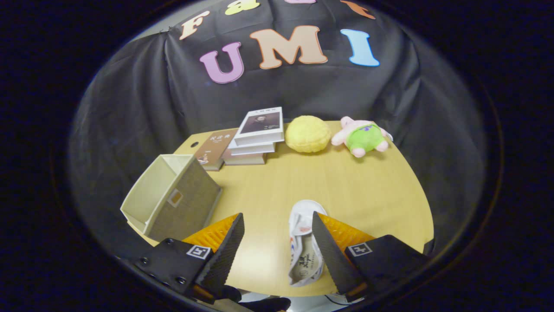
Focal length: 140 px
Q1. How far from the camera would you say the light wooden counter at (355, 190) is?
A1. 355 mm

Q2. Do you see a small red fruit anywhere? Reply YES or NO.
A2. NO

